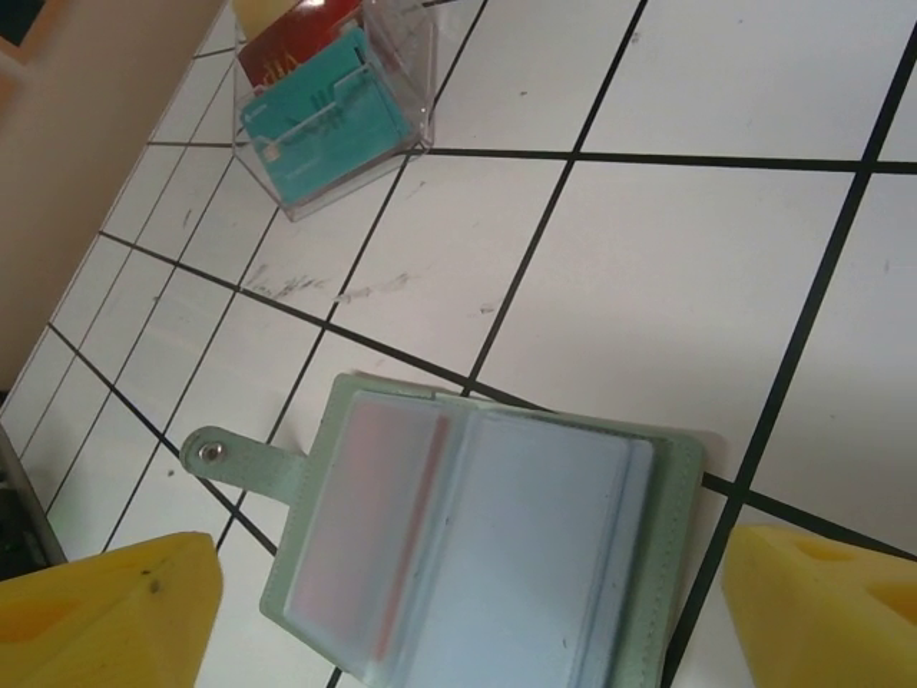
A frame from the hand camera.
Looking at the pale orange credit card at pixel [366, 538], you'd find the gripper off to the right in this shot.
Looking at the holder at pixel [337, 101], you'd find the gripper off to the right in this shot.
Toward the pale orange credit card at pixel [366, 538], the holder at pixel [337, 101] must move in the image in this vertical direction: down.
